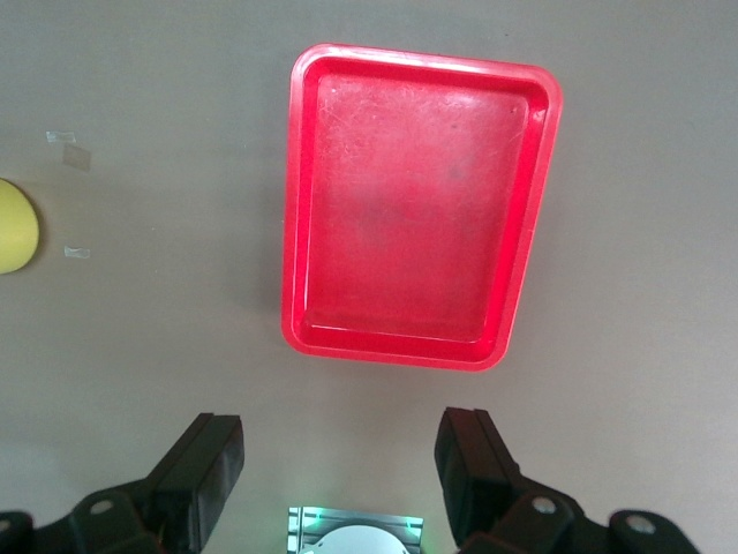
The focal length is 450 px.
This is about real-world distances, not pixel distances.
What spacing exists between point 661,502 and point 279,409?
0.55m

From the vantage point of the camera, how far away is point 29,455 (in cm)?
62.9

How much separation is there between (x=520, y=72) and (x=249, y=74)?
27.1cm

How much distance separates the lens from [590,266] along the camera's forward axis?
0.51 metres

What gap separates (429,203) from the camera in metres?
0.49

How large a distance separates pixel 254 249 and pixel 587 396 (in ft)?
1.50

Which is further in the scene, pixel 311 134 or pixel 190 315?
pixel 190 315

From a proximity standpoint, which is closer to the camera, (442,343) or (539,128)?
(539,128)

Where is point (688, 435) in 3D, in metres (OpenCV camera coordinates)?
(0.420, 0.208, 0.586)

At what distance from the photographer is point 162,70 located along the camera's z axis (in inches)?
18.02

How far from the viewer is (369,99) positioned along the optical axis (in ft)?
1.51

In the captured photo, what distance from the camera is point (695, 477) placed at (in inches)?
23.92

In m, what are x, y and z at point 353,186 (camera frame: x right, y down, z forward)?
(-0.020, -0.101, 0.490)

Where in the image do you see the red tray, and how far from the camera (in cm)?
(420,207), 49.5 cm

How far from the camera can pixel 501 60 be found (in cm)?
44.5

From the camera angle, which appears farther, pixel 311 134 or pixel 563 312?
pixel 563 312

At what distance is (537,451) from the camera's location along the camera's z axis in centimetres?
60.1

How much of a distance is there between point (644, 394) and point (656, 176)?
27.7cm
